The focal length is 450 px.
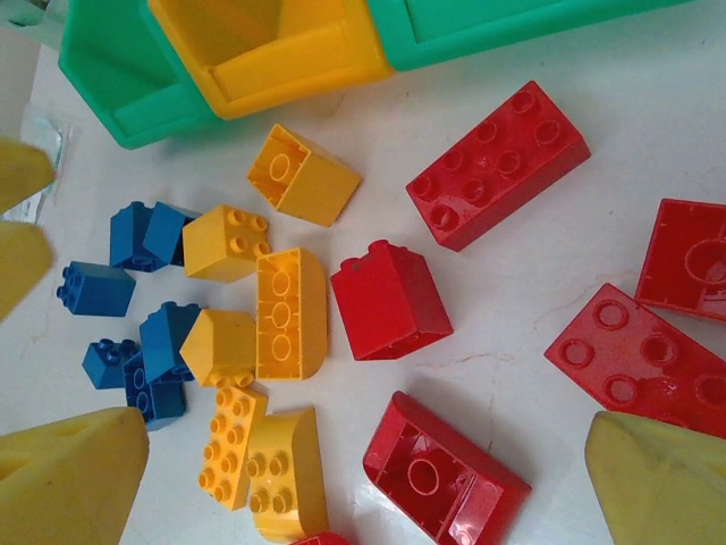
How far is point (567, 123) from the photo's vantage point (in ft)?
0.50

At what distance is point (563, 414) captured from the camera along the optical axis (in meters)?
0.16

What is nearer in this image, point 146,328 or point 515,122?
point 515,122

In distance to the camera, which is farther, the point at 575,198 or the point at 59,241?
the point at 59,241

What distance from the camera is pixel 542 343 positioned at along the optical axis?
0.548ft

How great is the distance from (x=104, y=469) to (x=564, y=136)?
16.2cm

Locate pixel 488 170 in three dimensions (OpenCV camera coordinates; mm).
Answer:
(48, -39, 169)

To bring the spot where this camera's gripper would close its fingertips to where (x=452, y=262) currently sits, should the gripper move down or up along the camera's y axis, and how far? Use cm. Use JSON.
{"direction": "up", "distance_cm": 3.8}

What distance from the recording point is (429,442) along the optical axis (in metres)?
0.17

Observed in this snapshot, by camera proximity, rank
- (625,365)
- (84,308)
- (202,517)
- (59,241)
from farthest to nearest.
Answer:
(59,241), (84,308), (202,517), (625,365)

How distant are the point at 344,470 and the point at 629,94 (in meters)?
0.20

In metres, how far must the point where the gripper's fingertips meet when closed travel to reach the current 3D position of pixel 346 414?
0.13

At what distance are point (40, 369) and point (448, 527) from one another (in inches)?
17.90

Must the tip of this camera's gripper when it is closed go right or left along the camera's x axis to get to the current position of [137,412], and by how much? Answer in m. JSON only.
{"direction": "left", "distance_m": 0.048}

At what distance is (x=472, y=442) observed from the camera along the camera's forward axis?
177 millimetres

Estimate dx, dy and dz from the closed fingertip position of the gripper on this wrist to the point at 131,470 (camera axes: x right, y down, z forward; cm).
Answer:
(-4.8, 0.7, -0.4)

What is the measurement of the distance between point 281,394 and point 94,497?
16.6 centimetres

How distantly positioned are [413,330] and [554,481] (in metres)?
0.07

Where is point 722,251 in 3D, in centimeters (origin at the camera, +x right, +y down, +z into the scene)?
(10.0, -0.6, 12.2)

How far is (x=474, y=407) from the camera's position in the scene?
179mm

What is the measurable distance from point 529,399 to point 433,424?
0.04m

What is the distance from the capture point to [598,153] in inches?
6.46

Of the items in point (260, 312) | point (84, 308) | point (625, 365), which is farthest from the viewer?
point (84, 308)

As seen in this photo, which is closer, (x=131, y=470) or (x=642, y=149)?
(x=131, y=470)

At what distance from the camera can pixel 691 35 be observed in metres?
0.15

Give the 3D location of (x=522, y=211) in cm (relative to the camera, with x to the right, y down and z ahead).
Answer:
(6.5, -2.4, 17.8)

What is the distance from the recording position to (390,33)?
0.18 m
